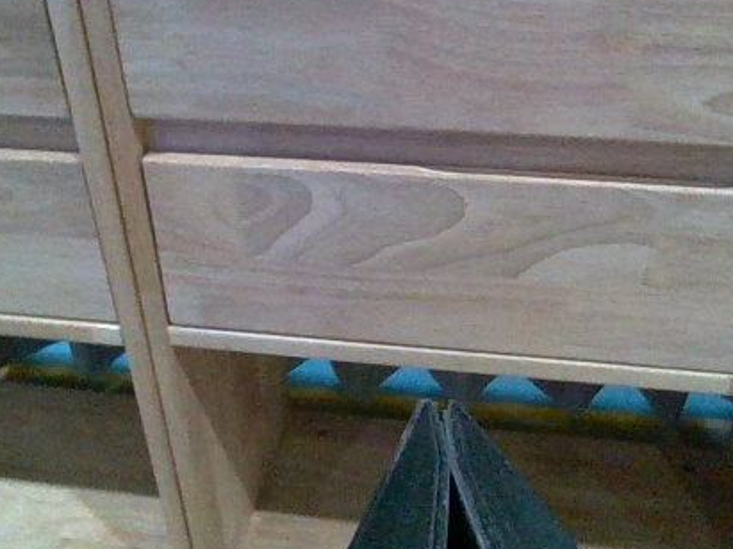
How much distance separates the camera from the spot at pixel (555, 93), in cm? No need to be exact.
39 centimeters
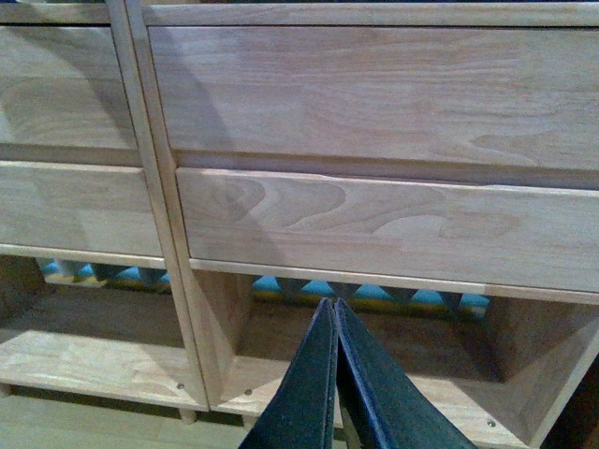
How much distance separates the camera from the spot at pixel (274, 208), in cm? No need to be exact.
46 centimeters
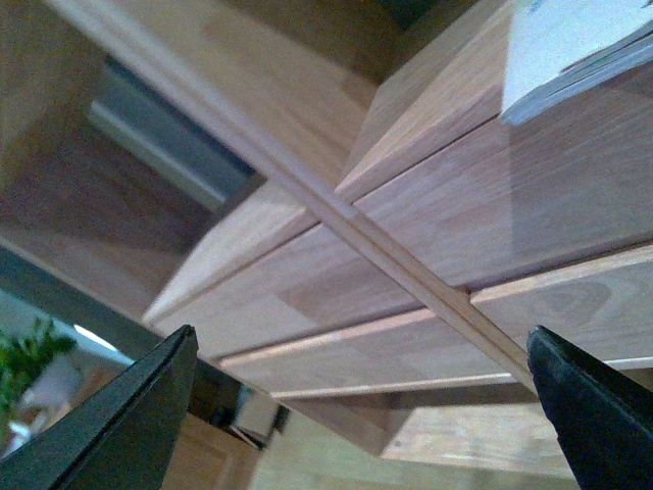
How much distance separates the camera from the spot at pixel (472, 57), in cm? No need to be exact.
28 centimeters
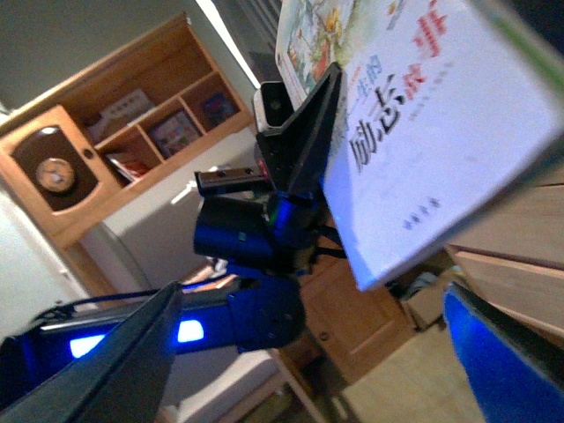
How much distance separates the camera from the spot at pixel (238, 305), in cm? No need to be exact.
33 centimeters
